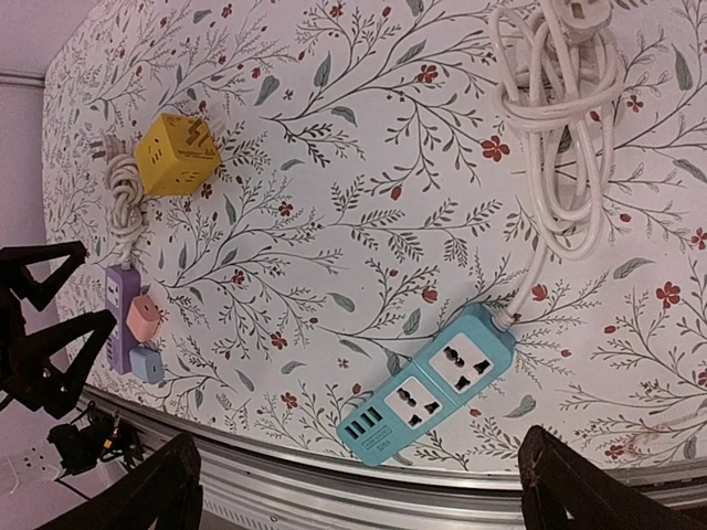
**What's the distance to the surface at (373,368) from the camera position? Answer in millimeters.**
About 305 millimeters.

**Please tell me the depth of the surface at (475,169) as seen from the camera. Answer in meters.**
About 0.249 meters.

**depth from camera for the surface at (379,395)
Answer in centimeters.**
About 27.3 centimeters.

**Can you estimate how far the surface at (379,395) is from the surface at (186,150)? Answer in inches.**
About 10.6 inches.

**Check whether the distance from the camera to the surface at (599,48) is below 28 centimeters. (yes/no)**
Yes.

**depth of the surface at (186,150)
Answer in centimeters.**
About 31.2 centimeters.

